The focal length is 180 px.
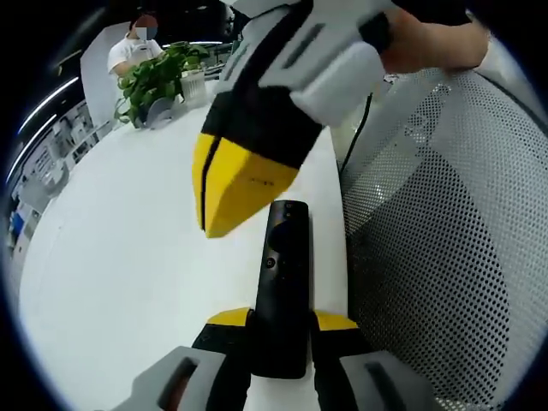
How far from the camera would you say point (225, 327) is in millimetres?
76

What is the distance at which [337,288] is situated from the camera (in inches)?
5.28

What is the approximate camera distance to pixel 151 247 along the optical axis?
0.155 m

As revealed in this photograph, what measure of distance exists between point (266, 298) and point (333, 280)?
0.058m

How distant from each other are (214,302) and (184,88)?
2.095ft

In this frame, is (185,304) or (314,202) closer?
(185,304)

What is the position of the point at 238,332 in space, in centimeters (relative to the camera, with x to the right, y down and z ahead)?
(-2.2, 5.4, 7.3)

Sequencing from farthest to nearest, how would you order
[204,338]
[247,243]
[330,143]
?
[330,143], [247,243], [204,338]

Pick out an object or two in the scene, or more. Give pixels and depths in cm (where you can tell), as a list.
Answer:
- white table [128, 248]: 15.2 cm
- seated person [128, 49]
- potted plant [158, 75]
- black remote control [283, 274]: 12.0 cm

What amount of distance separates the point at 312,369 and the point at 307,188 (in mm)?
179

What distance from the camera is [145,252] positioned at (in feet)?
0.495

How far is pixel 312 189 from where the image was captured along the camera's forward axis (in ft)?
0.671

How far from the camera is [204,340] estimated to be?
0.205 ft

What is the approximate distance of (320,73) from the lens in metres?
0.036

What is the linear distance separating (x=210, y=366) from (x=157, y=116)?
60.4 centimetres

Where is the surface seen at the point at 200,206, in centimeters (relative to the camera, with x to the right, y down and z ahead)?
(-3.8, -0.6, 7.7)

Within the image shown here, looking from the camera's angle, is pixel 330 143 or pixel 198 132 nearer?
pixel 330 143

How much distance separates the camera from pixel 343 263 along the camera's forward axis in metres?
0.148
